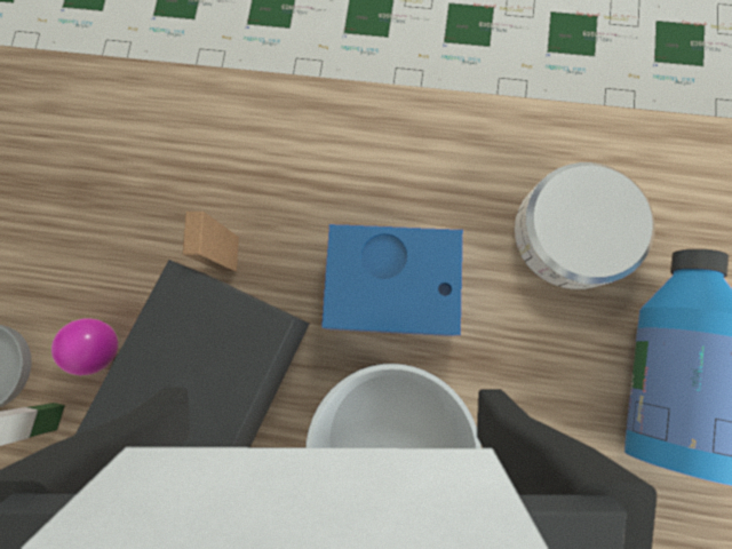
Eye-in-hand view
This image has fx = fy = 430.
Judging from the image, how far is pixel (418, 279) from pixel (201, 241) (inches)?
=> 5.5
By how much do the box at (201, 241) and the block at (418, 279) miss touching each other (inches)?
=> 2.9
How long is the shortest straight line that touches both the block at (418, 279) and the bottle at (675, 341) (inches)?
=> 4.6
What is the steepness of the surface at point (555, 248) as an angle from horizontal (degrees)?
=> 0
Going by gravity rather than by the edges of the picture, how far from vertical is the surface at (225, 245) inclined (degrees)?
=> 0
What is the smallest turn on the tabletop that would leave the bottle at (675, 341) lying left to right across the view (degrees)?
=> 79
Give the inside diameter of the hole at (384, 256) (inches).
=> 1.2
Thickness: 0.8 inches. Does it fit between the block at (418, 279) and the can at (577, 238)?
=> yes
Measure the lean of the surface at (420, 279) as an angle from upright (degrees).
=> 90
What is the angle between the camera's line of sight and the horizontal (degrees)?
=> 80
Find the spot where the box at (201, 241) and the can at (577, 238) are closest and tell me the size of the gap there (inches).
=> 8.2
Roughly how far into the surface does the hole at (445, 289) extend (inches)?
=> 0.3
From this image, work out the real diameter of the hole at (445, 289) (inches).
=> 0.4
